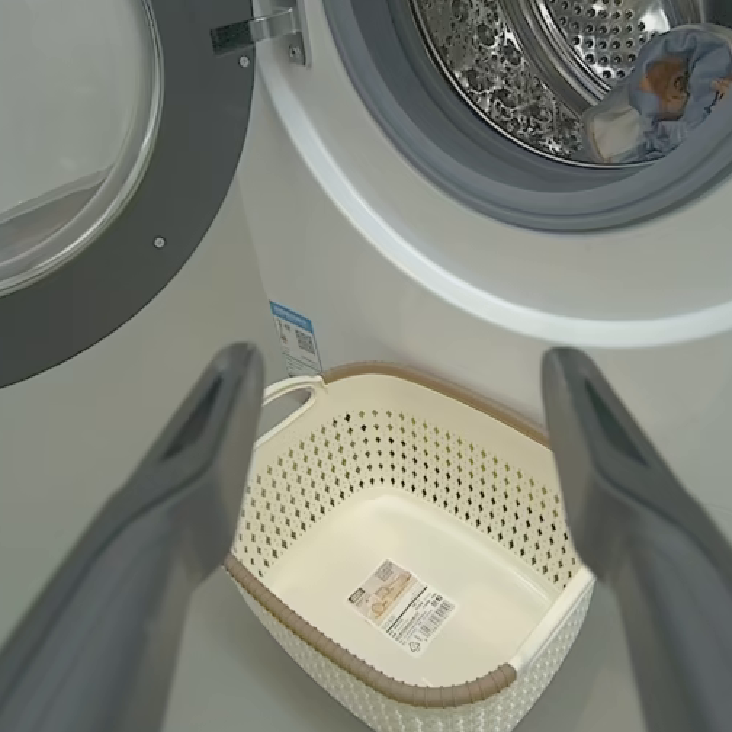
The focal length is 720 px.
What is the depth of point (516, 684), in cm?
41.6
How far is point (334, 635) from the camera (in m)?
0.571
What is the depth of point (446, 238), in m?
0.541
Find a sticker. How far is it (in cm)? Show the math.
Position in the image: (397, 602)
Edges: (368, 579), (436, 632)
Span in the image = sqrt((436 - 368)**2 + (632 - 579)**2) = 86 px
Real span ~ 7.2 cm
Distance = focal length * real span / span in the image = 720 * 7.2 / 86 = 60.3 cm
